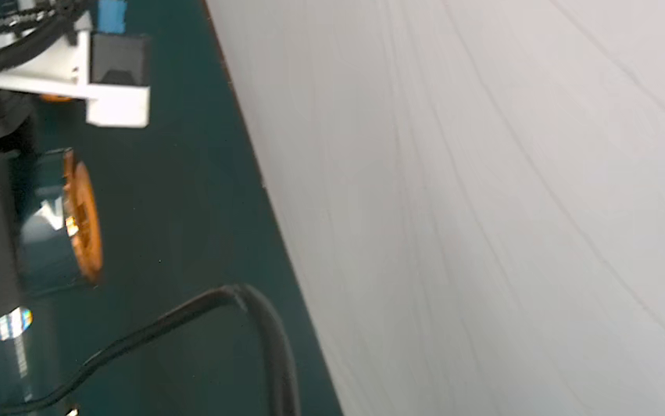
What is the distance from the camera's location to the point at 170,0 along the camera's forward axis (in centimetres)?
73.0

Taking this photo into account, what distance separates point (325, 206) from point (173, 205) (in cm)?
19.8

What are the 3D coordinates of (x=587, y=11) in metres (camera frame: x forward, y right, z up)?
(0.474, 0.217, 0.160)

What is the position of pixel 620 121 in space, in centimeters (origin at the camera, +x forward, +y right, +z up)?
(47.7, 24.1, 7.1)

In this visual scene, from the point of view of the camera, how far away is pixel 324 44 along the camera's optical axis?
0.660m

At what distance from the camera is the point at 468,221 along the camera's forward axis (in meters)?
0.581

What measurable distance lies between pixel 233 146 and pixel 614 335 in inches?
19.01

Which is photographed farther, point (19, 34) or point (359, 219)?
point (359, 219)

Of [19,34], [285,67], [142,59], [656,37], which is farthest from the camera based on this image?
[285,67]

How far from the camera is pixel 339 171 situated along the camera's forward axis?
2.226 ft

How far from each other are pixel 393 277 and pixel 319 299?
126 mm

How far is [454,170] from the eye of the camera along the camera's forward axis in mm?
581

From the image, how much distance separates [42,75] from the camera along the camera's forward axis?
0.232 metres

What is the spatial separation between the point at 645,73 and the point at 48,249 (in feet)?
1.519

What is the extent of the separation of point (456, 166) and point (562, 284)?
0.144 m

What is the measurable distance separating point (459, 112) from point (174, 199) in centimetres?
34.4

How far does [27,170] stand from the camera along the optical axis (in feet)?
0.795

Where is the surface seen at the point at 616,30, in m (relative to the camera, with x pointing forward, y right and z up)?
(0.464, 0.235, 0.140)

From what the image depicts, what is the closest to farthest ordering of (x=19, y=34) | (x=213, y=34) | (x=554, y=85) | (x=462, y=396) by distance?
(x=19, y=34), (x=554, y=85), (x=462, y=396), (x=213, y=34)

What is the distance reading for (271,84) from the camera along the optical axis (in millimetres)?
731

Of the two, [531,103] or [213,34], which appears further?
[213,34]

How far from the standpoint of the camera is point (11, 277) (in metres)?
0.238
